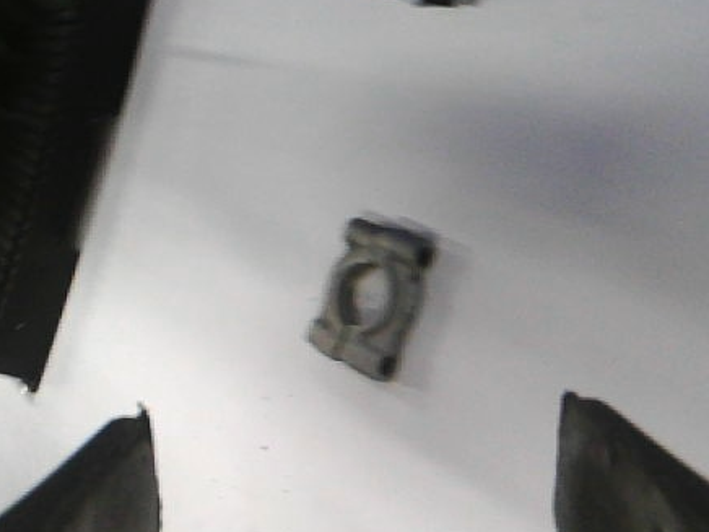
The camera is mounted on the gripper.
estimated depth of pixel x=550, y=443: 241 millimetres
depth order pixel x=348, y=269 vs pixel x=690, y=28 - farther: pixel x=348, y=269
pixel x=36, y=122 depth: 464 millimetres
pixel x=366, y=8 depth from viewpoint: 331 millimetres
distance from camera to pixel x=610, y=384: 231 millimetres
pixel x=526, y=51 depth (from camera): 270 millimetres
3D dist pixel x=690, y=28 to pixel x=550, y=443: 127 millimetres
